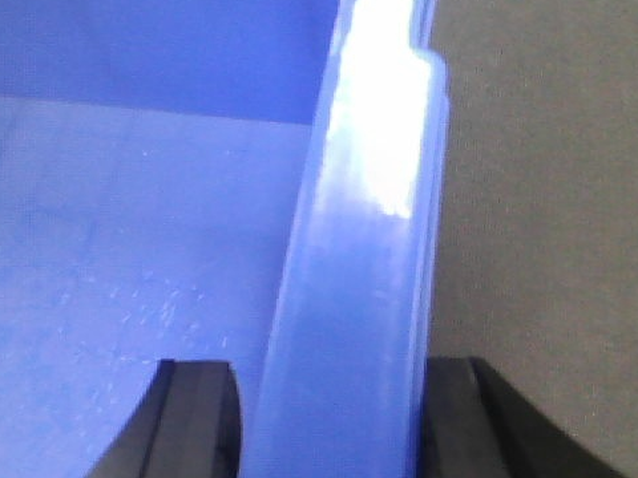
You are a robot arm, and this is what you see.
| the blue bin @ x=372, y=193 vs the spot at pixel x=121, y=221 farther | spot at pixel x=121, y=221 |
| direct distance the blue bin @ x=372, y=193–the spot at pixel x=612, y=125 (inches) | 17 |
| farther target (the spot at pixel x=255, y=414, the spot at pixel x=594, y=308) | spot at pixel x=594, y=308 |
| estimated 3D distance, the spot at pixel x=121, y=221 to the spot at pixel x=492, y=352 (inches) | 9 |
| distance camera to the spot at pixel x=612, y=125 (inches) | 19 |
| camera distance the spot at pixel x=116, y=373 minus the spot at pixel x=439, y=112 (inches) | 6 |
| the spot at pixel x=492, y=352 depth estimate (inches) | 16 |
